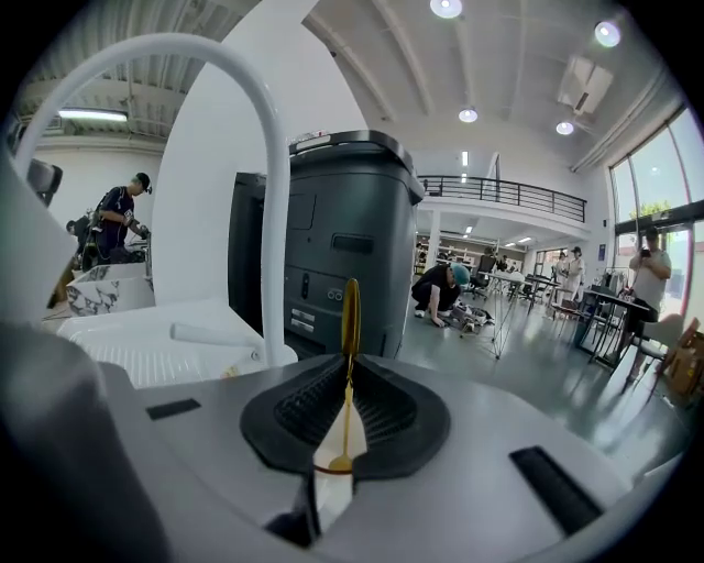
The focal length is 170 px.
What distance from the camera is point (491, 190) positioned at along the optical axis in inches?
144.39

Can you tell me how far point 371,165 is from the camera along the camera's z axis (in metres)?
0.429

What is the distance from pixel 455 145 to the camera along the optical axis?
3.782 meters

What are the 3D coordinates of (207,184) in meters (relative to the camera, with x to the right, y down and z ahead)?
(-0.433, -0.277, 0.365)

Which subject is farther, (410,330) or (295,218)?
(410,330)

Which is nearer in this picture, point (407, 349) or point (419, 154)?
point (407, 349)

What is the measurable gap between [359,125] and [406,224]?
2664 mm

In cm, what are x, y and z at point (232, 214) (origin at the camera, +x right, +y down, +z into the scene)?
(-58.1, -30.1, 68.3)

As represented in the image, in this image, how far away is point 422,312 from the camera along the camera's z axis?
1851 millimetres

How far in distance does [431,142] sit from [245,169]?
5.865 metres

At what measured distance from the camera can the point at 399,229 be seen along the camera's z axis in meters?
0.472

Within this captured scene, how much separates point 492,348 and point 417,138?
6.028 meters

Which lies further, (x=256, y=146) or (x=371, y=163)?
(x=256, y=146)

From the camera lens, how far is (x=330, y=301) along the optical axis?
50.9cm

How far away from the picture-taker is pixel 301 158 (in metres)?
0.481

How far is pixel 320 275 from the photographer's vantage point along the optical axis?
0.512 metres

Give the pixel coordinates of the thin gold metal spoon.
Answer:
(349, 324)

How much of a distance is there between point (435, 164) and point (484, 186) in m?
1.752
